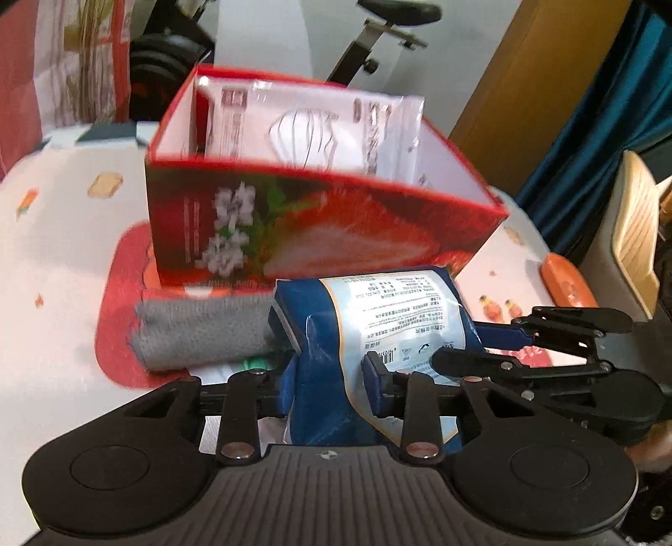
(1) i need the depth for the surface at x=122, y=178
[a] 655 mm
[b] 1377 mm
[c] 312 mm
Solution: c
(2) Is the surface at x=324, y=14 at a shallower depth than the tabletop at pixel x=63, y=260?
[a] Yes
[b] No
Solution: b
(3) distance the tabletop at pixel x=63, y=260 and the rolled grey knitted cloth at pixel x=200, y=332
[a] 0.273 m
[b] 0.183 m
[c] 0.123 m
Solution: b
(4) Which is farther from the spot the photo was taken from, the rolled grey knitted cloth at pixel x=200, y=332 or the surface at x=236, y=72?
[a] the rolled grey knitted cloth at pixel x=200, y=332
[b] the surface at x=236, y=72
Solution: b
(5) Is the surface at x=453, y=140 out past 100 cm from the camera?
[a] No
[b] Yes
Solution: a
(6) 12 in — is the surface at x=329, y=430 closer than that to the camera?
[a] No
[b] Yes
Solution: b
